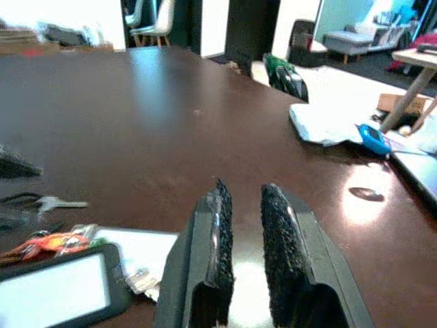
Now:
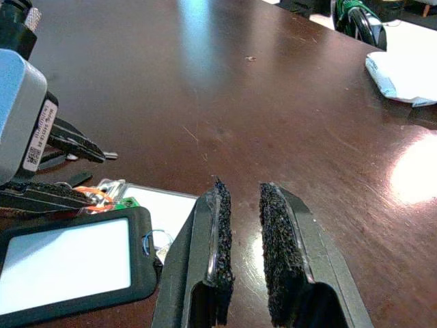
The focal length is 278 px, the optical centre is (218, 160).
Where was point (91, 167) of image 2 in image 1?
[63, 217]
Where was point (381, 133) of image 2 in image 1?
[300, 169]
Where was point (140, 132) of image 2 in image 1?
[105, 182]
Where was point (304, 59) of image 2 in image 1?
[242, 110]
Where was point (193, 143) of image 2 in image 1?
[152, 187]
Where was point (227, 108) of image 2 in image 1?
[179, 155]
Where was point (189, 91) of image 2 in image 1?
[146, 142]
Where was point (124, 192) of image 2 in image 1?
[96, 234]
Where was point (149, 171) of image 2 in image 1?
[116, 215]
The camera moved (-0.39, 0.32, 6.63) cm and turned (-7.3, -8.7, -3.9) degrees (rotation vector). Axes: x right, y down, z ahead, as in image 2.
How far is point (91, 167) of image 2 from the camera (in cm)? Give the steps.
Same point in image 1: (63, 217)
Lens distortion: small
Without the rotation = (63, 217) rotated by (7.3, 8.7, 3.9) degrees = (114, 170)
Shift in x = 114 − 91 = 23 px
Pixels from centre = 114 − 218 = -104 px
Depth = (focal length × move right − pixels from centre × move ahead) / shift = (278 × (-0.39) − (-104) × 6.63) / 23 = (-108.42 − (-689.52)) / 23 = 581.1 / 23 = 25.3 cm
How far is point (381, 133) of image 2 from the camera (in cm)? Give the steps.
Same point in image 1: (300, 169)
Lens distortion: small
Without the rotation = (300, 169) rotated by (7.3, 8.7, 3.9) degrees = (349, 140)
Shift in x = 349 − 381 = -32 px
Pixels from centre = 349 − 218 = 131 px
Depth = (focal length × move right − pixels from centre × move ahead) / shift = (278 × (-0.39) − 131 × 6.63) / (-32) = (-108.42 − 868.53) / (-32) = -976.95 / (-32) = 30.5 cm
